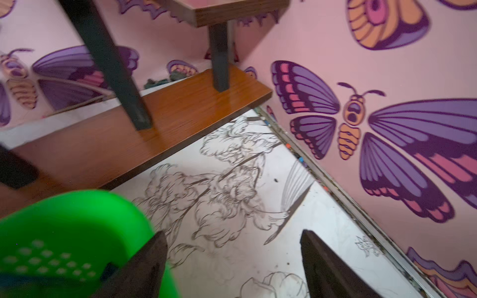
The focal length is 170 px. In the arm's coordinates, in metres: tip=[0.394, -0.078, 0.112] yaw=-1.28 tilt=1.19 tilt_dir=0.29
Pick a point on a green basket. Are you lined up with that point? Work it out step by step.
Green basket: pixel (78, 231)
Going straight down, the gripper lands at: (235, 270)
Error right in the image ≈ -0.116 m
Error up in the image ≈ 0.011 m
Image right, in the arm's axes = (cos(yaw), sin(yaw)) = (cos(-1.28), sin(-1.28)) = (0.287, -0.958)
Image up, in the arm's axes = (-sin(yaw), cos(yaw)) = (0.958, 0.287)
Move = error right × image right + error up × image up = -0.116 × (0.287, -0.958) + 0.011 × (0.958, 0.287) = (-0.023, 0.114) m
New position = tip + move = (0.394, -0.078) + (-0.023, 0.114) = (0.371, 0.036) m
Distance to move = √((-0.023)² + 0.114²) = 0.116 m
Lined up (within 0.02 m)? 0.116 ≥ 0.02, so no
